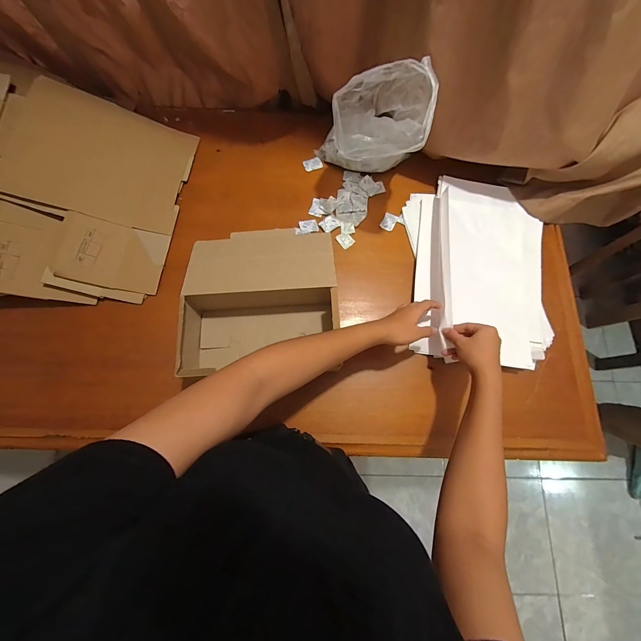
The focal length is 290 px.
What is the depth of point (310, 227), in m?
0.630
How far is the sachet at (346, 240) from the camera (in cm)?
62.6
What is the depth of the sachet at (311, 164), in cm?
67.6
